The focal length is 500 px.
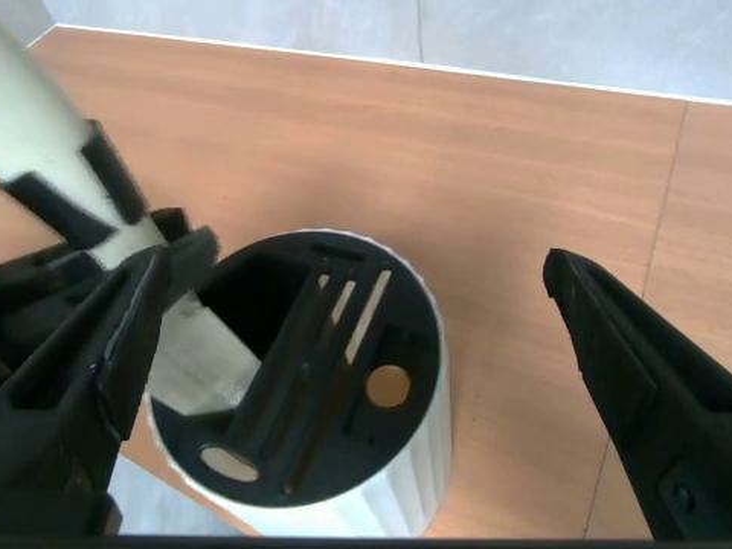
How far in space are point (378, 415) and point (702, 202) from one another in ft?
1.53

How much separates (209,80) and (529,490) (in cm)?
72.9

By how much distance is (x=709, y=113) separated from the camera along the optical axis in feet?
1.92

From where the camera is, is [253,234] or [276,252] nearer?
[276,252]

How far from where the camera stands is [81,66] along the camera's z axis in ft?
2.85

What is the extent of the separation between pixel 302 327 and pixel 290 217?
35.7 cm

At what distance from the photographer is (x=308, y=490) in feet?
0.67

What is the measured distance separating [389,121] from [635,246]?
0.33 meters

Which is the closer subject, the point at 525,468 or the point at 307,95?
the point at 525,468

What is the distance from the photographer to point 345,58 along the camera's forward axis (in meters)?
0.76

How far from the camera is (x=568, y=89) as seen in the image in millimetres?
645

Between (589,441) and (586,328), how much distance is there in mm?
342

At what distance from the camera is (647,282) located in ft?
1.57

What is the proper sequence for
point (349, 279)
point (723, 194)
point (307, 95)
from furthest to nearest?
point (307, 95)
point (723, 194)
point (349, 279)

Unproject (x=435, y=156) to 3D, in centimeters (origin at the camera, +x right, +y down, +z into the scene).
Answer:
(8.2, -14.2, 61.1)

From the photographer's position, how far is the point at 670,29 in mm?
553

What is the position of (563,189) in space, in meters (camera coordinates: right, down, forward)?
(0.208, -0.090, 0.550)

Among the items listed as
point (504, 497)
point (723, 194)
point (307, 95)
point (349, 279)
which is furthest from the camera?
point (307, 95)

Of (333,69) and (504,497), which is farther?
(333,69)

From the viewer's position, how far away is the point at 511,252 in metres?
0.51

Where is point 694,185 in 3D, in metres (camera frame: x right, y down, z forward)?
(0.332, -0.091, 0.534)

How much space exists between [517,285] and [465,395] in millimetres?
123

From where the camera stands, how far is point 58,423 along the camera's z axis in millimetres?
69
